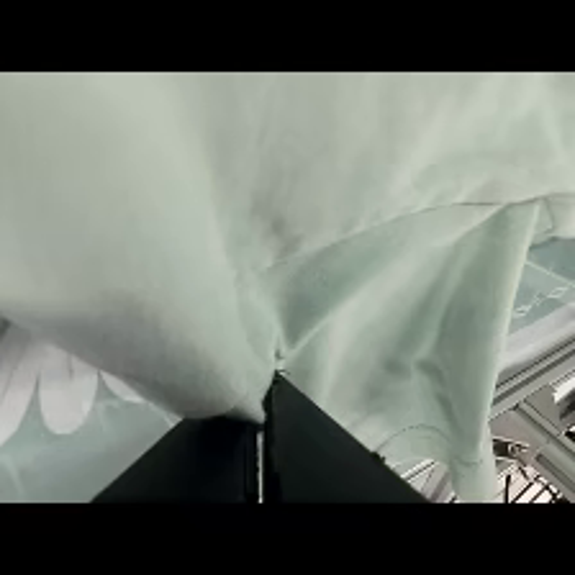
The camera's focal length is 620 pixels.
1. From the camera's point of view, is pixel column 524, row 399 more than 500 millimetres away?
No
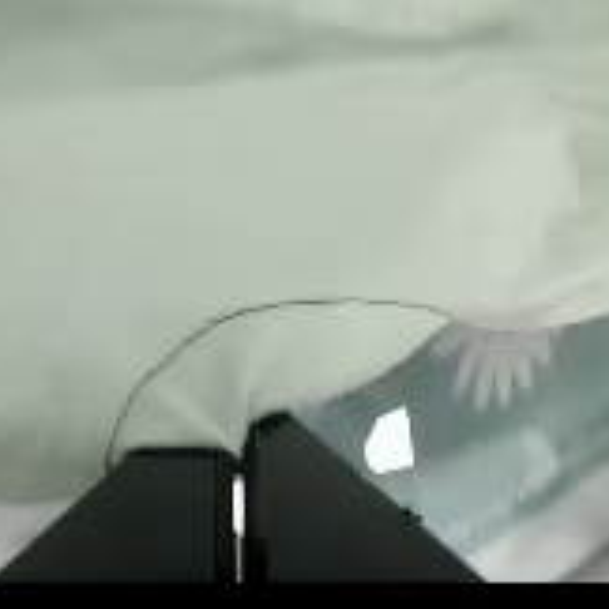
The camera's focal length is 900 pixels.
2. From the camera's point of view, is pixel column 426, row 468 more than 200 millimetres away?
Yes
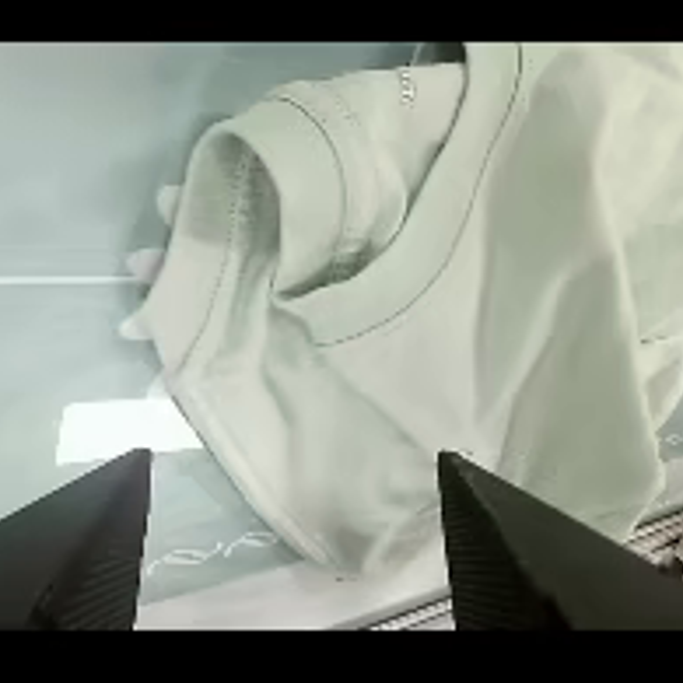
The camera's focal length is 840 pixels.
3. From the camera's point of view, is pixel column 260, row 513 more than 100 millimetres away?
Yes
